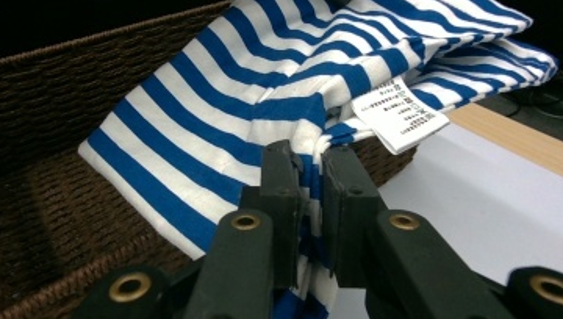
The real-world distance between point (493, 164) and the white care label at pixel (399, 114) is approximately 33 cm.
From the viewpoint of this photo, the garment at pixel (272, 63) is 18 cm away.
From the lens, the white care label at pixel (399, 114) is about 11 cm away.
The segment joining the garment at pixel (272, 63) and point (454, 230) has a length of 24 cm.
